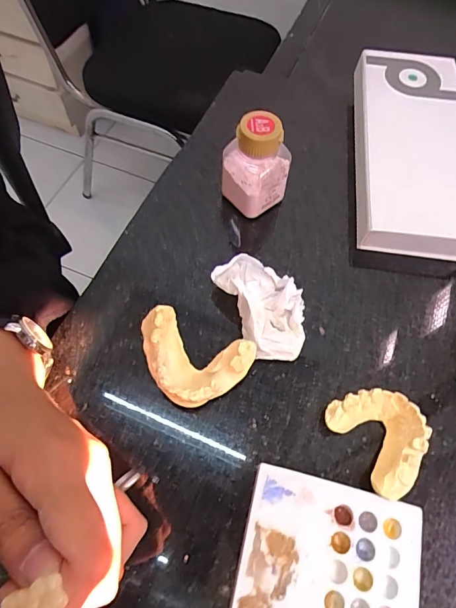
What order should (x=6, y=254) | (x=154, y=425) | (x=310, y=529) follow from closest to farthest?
(x=310, y=529), (x=154, y=425), (x=6, y=254)

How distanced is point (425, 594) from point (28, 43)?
1.484 m

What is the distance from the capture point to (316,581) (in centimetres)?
21.0

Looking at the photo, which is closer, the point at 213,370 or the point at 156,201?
the point at 213,370

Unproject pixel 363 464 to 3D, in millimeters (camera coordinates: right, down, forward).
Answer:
(84, 99, 247)

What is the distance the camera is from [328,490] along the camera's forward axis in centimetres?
23.0

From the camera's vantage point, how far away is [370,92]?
1.311 ft

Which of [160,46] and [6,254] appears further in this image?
[160,46]

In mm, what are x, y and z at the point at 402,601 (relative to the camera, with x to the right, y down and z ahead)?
(90, 154, 207)

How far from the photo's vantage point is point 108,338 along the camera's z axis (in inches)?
10.95

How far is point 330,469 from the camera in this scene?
0.245 m

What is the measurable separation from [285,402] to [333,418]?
0.032m

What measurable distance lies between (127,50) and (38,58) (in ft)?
0.871

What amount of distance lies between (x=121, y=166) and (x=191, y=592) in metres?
1.327

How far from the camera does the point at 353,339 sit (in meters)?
0.283

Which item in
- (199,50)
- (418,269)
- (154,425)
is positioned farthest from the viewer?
(199,50)

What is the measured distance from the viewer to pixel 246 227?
328 millimetres

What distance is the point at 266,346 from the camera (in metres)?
0.267

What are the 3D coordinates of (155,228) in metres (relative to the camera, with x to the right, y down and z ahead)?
(-0.057, -0.059, 0.315)

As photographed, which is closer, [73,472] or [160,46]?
[73,472]

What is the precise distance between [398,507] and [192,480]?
118mm

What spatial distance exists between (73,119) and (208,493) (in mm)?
1413

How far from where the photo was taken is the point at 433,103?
0.372m
